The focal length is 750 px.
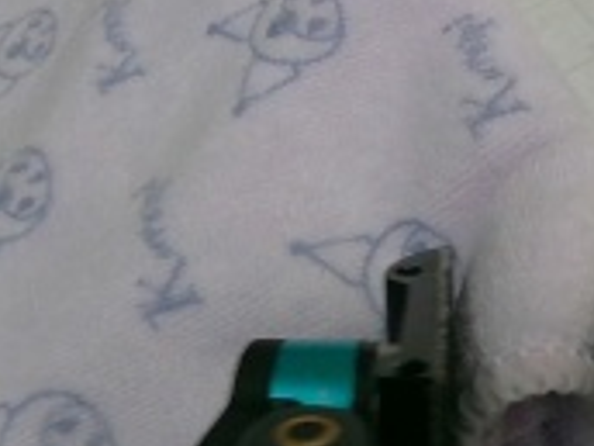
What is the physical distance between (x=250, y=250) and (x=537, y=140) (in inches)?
1.76

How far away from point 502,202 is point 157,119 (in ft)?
0.241

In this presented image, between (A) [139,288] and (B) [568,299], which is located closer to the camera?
(B) [568,299]

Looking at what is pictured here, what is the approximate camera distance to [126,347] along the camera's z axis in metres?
0.116

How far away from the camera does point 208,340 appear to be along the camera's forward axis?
110 millimetres

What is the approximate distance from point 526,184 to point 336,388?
0.039 m

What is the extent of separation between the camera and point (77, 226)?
14.2cm

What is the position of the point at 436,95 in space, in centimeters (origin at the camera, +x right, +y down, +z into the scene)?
(2.2, -2.0, 11.7)

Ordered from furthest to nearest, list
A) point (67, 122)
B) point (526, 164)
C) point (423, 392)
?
point (67, 122) > point (526, 164) > point (423, 392)

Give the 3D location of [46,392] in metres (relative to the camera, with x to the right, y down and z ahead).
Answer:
(-0.037, 0.026, 0.120)

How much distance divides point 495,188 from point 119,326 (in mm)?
60

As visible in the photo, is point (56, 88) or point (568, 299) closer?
point (568, 299)

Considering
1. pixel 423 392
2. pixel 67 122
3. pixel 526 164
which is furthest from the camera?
pixel 67 122

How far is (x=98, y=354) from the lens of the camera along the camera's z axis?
0.118 metres

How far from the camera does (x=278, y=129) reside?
12.6 centimetres

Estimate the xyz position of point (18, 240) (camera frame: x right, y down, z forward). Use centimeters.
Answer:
(-4.9, 0.4, 14.8)

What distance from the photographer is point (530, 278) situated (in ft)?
0.287

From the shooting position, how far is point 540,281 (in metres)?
0.087

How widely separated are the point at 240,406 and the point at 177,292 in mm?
39

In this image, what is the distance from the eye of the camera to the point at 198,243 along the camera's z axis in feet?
0.391

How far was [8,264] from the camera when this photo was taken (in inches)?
5.71

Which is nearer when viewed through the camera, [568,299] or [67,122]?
[568,299]

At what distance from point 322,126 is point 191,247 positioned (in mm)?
28
